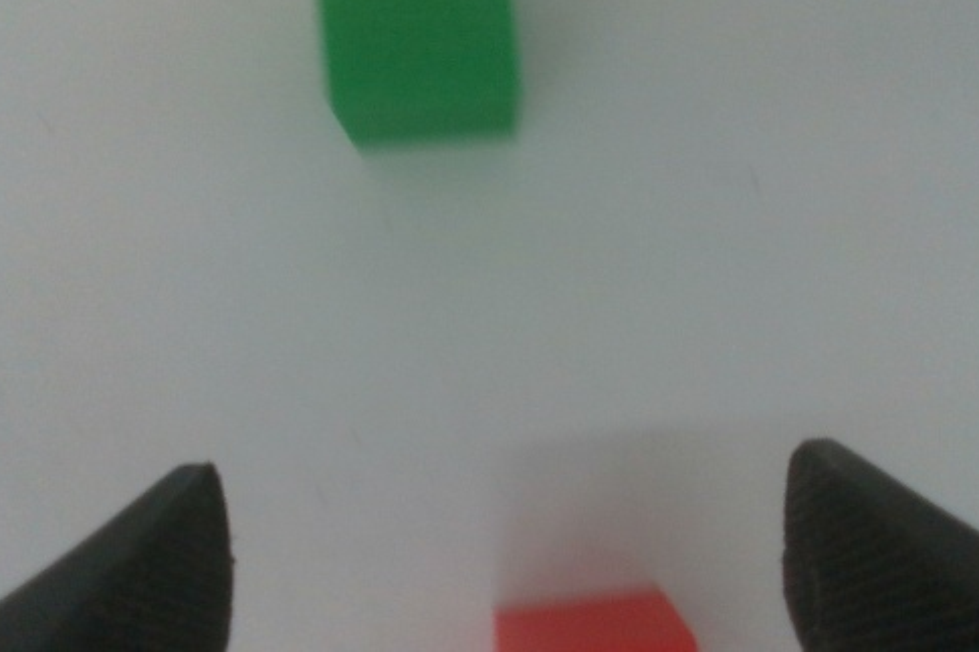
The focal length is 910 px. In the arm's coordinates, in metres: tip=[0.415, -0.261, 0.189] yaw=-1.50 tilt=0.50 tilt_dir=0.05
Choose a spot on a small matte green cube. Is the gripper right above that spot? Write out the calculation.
Small matte green cube: pixel (416, 5)
Spot straight below the gripper: (510, 446)
Error right in the image ≈ -0.019 m
Error up in the image ≈ 0.114 m
Image right, in the arm's axes = (cos(yaw), sin(yaw)) = (cos(-1.50), sin(-1.50)) = (0.071, -0.997)
Image up, in the arm's axes = (-sin(yaw), cos(yaw)) = (0.997, 0.071)
Move = error right × image right + error up × image up = -0.019 × (0.071, -0.997) + 0.114 × (0.997, 0.071) = (0.112, 0.027) m
Goal = tip + move = (0.415, -0.261) + (0.112, 0.027) = (0.527, -0.234) m
Length of the move = √(0.112² + 0.027²) = 0.115 m
Lined up (within 0.02 m)? 0.115 ≥ 0.02, so no
